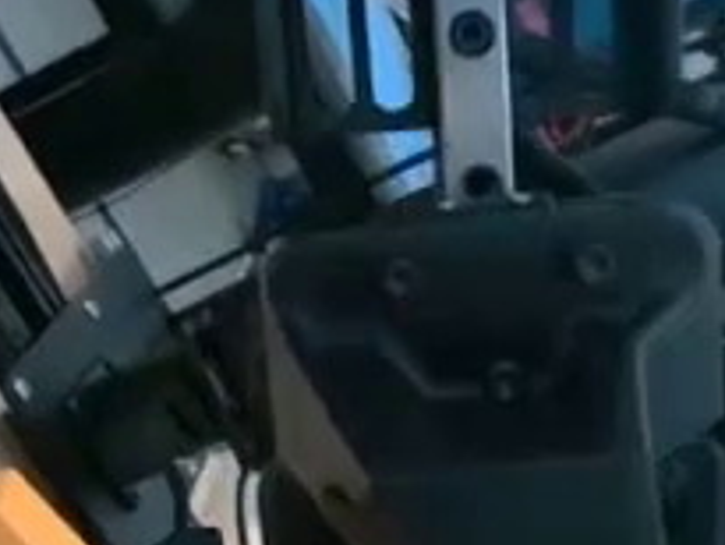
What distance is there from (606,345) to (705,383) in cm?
1.7

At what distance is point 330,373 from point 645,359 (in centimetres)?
3.8

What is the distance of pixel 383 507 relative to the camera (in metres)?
0.118

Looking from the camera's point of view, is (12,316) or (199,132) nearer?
(12,316)

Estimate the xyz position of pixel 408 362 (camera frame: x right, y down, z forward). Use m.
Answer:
(0.006, 0.011, 0.143)

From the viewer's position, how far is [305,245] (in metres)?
0.149

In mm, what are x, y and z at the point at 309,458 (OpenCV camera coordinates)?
(-6, 23, 140)

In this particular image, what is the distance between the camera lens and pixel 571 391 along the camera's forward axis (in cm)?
13.7

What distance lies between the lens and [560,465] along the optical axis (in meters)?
0.123

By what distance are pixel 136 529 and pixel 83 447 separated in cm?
5.9

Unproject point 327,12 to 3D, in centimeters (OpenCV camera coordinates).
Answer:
(-0.5, -3.7, 17.1)

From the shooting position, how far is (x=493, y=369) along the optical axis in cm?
14.4

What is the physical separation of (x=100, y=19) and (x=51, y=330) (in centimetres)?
42.0

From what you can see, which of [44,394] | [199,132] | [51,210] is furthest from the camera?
[199,132]

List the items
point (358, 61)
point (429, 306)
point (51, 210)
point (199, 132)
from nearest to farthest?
1. point (429, 306)
2. point (358, 61)
3. point (51, 210)
4. point (199, 132)

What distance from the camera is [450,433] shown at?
0.425 ft

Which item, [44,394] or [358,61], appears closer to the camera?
[358,61]

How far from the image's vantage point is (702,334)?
0.483 ft

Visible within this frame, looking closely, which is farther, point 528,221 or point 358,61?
point 358,61

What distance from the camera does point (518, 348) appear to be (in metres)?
0.145

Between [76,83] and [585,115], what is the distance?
2.751 ft

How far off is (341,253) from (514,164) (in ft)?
0.112

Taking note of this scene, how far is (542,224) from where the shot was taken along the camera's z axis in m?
0.149
